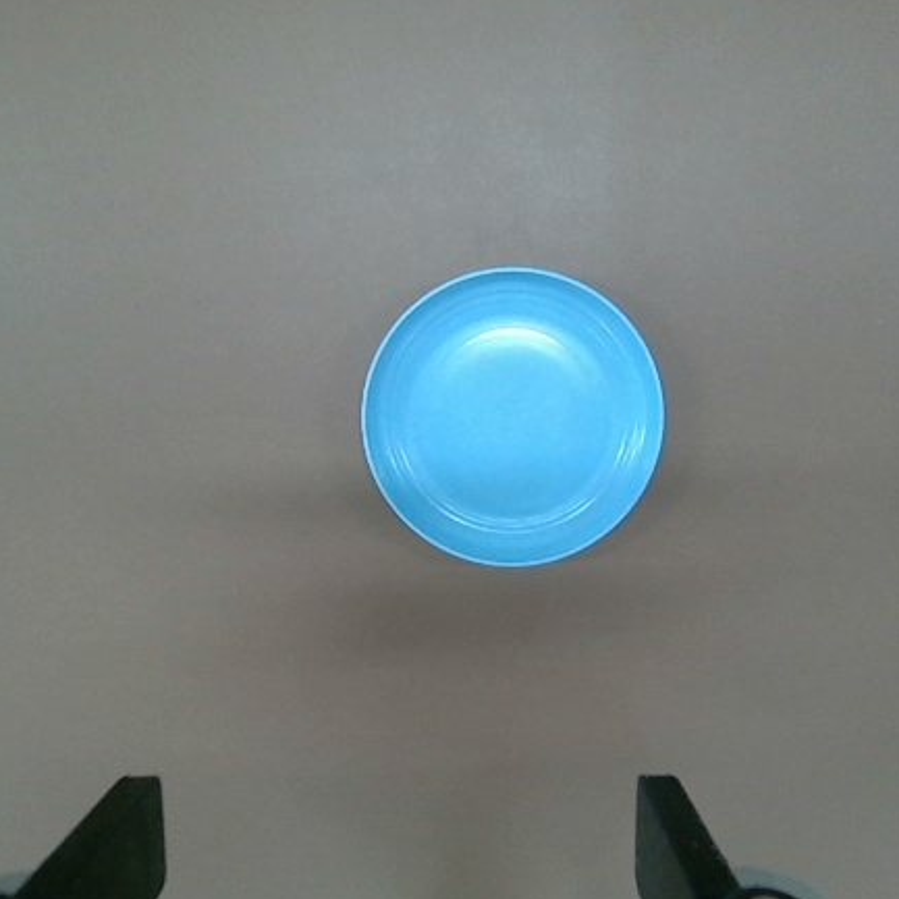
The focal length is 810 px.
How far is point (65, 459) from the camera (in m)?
0.57
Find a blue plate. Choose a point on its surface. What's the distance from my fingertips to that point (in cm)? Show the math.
Where the fingertips would meet: at (402, 792), depth ≈ 16.4 cm
Blue plate: at (513, 395), depth ≈ 54.3 cm
Ahead = object depth − fingertip depth = 54.3 − 16.4 = 37.9 cm
Right of the fingertips ≈ 5.1 cm
Down from the fingertips ≈ -12.5 cm
Straight-line distance = √(ahead² + right² + down²) = √(37.9² + 5.1² + (-12.5)²) = 40.2 cm
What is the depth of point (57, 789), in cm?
63.0
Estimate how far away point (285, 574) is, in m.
0.58
